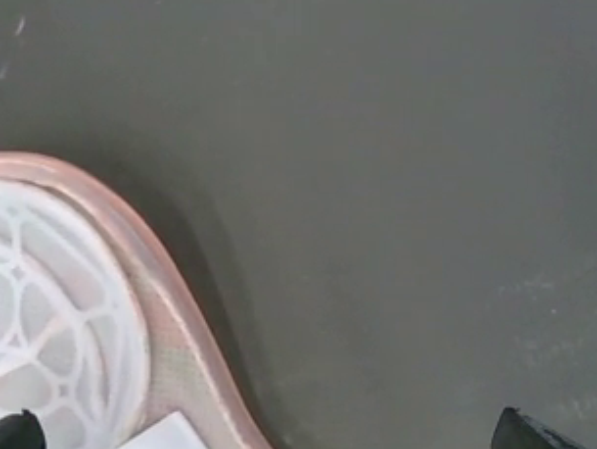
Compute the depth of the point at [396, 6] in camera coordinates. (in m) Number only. 0.351
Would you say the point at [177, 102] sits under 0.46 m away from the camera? Yes.
